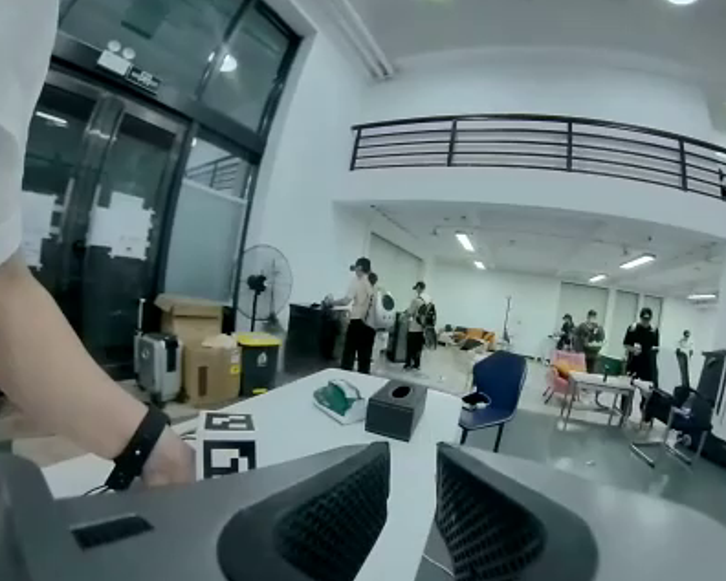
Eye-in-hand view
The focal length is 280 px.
Give me the depth of pixel x=235, y=110. Report lengths in meters. -> 2.81 m
Could you tell me how far apart pixel x=310, y=303 and pixel x=450, y=274 really are (meters)? -> 3.70 m
How far does pixel x=558, y=363 sit from pixel x=646, y=134 (meters)? -> 3.61 m
Which one is more distant from the lens: pixel x=182, y=360 or pixel x=376, y=98? -> pixel x=376, y=98
Find the distance between pixel x=646, y=134 and the camera. Report lengths in meters. -> 2.04 m
how far apart pixel x=182, y=360 and pixel x=235, y=110
Report lengths in meters. -> 2.66 m
In this picture, how far from the camera is pixel x=450, y=274 (meters)? -> 6.28 m
